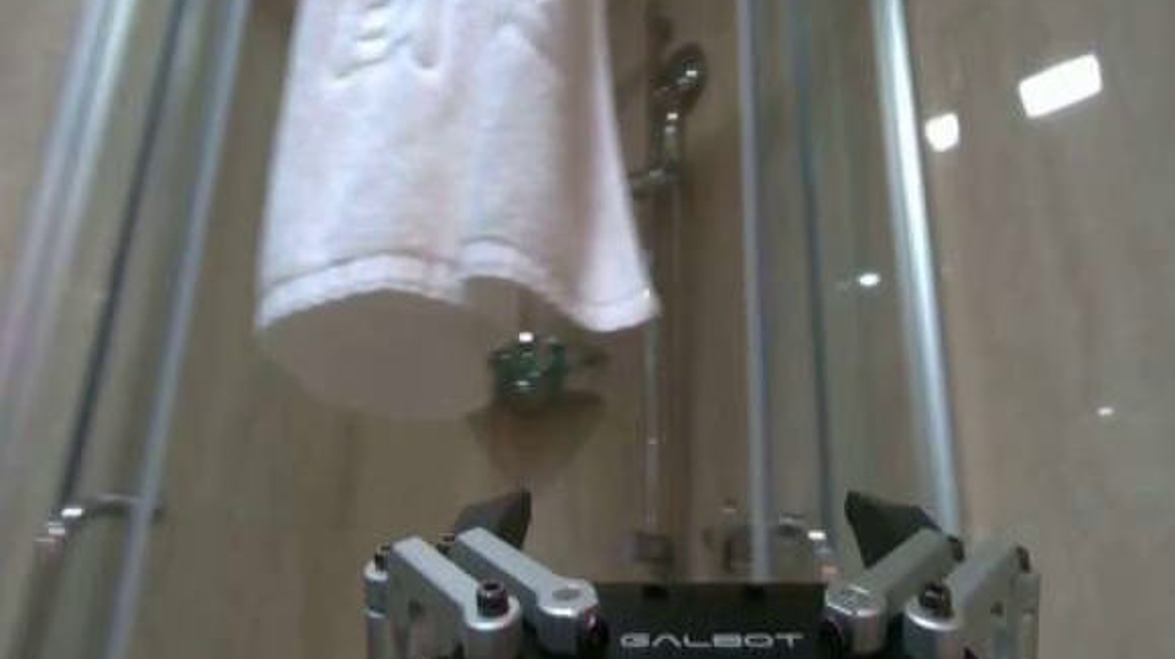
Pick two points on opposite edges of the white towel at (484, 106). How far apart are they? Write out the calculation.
Actual size ≈ 20.7 cm
Edge pixels: (285, 106), (611, 106)
Size in the image = 611 - 285 = 326 px
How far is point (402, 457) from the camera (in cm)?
121.1
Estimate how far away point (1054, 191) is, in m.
0.902
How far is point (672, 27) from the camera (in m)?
1.442
